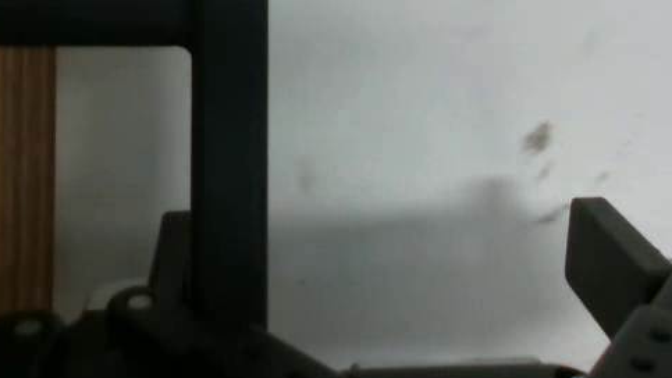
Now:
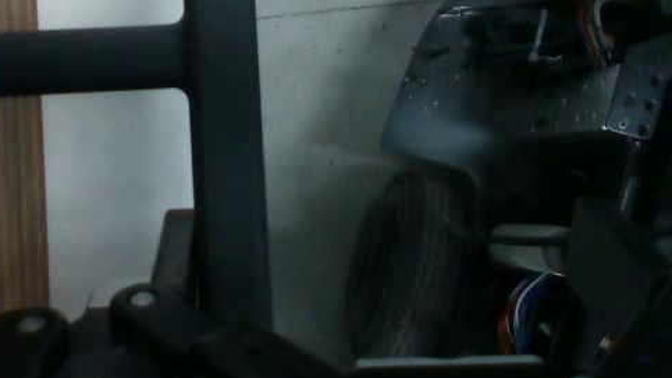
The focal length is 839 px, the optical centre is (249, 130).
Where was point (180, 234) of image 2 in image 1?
on the gripper
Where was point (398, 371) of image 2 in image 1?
on the gripper
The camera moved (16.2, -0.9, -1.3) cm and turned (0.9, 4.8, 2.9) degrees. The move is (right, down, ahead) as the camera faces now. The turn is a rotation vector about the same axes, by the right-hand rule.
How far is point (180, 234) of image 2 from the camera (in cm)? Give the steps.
Match in image 1: it moves with the camera, so can't triangulate
Estimated depth ≈ 16.6 cm
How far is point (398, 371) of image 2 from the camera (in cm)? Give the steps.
Match in image 1: it moves with the camera, so can't triangulate
Estimated depth ≈ 11.8 cm
